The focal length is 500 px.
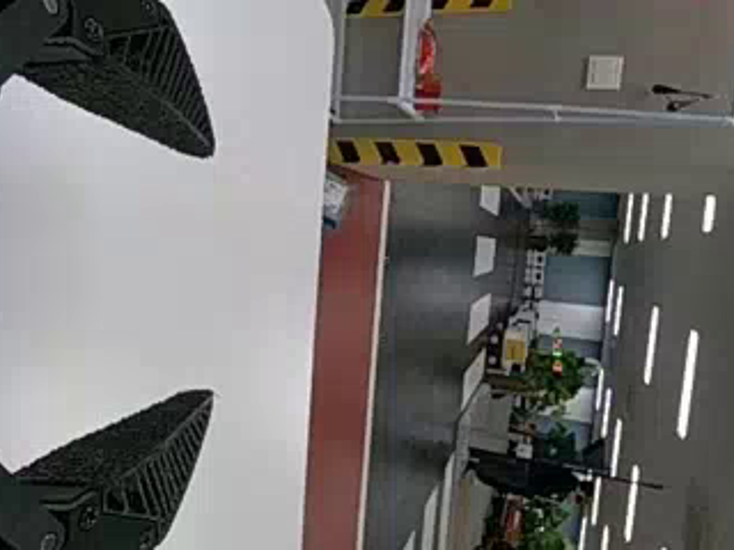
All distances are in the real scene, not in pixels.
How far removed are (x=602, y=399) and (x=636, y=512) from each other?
11.624 ft

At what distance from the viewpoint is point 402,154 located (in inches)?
85.50

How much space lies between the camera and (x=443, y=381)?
17.379ft

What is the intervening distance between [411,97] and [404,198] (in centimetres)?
176.0

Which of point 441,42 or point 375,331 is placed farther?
point 375,331

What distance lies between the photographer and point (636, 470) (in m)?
7.67

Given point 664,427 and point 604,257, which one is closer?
point 664,427

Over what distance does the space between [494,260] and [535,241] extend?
412.1 cm

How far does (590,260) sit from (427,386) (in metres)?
8.22

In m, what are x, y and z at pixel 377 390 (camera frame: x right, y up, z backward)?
(0.075, -0.772, -3.322)

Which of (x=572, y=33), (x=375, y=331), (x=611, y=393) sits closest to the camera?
(x=572, y=33)

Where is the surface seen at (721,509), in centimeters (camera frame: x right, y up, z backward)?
(320.1, -213.0, -421.4)

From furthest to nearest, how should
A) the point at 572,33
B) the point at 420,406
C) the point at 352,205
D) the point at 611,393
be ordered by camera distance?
the point at 611,393 → the point at 420,406 → the point at 352,205 → the point at 572,33

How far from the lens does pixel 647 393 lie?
7549 mm

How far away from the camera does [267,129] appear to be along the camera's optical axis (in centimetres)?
45.4

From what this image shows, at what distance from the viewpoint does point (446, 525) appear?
5.98 m

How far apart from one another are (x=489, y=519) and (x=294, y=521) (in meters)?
10.03

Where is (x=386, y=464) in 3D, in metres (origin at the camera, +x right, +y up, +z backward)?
(0.149, -1.386, -3.635)

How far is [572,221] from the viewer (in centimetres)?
1140.8

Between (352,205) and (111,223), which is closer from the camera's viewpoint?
(111,223)

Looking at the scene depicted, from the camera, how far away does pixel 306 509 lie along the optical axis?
2.48 metres

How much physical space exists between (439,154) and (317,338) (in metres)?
1.04

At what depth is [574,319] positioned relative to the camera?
11491mm
